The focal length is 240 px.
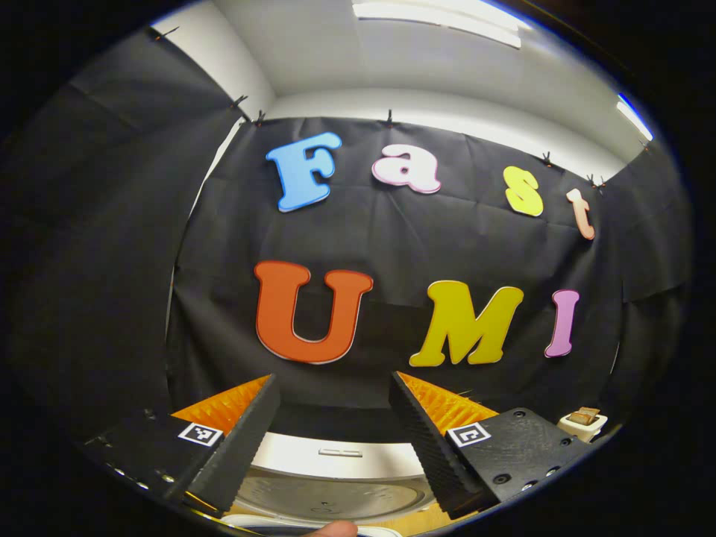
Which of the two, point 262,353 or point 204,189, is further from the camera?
point 204,189

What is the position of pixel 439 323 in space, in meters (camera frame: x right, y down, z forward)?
(0.211, 0.159, 0.573)

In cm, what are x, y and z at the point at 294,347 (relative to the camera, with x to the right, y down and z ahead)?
(-15.3, 22.2, 54.2)

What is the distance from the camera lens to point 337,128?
72.1 cm

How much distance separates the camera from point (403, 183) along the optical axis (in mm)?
664

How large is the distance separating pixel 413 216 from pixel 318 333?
1.429 ft

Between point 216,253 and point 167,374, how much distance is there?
18.14 inches

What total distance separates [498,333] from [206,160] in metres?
1.081

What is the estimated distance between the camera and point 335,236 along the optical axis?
619 millimetres

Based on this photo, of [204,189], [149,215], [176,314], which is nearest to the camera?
[149,215]

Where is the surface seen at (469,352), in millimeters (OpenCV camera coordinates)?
(310, 260, 569)

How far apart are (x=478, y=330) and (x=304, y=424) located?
21.29 inches

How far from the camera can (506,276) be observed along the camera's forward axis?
60.2cm

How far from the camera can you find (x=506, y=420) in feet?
0.212

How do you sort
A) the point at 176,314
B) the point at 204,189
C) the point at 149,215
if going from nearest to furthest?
the point at 149,215 < the point at 176,314 < the point at 204,189

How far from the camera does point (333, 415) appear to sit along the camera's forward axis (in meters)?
0.499

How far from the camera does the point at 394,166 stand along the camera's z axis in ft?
2.225

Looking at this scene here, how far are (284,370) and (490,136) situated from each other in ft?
4.164

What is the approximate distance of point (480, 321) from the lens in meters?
0.576

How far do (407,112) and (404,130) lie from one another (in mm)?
258

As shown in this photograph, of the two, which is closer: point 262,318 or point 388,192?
point 262,318

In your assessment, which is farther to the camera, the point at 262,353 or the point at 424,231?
the point at 424,231

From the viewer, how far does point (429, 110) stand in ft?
2.822
